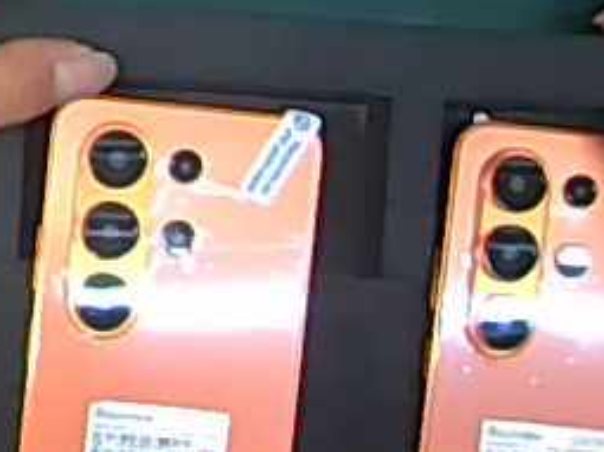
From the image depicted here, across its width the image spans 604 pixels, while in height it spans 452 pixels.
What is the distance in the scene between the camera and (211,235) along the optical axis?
0.380 meters

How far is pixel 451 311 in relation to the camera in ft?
1.310

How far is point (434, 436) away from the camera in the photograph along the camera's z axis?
400 millimetres

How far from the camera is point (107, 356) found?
37.1 centimetres

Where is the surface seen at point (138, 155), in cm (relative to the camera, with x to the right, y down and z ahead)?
(-4.5, -2.0, 37.4)

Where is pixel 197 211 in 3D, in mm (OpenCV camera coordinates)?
(-29, -4, 380)

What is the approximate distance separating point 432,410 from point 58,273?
4.58 inches

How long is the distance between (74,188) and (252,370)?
0.238 feet

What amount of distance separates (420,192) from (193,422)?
91mm

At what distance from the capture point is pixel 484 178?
40.1 centimetres

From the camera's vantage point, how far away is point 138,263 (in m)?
0.375

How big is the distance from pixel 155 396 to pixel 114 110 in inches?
3.20

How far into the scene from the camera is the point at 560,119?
411 millimetres

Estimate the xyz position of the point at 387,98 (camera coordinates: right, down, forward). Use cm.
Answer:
(2.2, -3.5, 38.2)

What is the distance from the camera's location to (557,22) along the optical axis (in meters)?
0.419

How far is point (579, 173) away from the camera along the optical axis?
0.411 meters
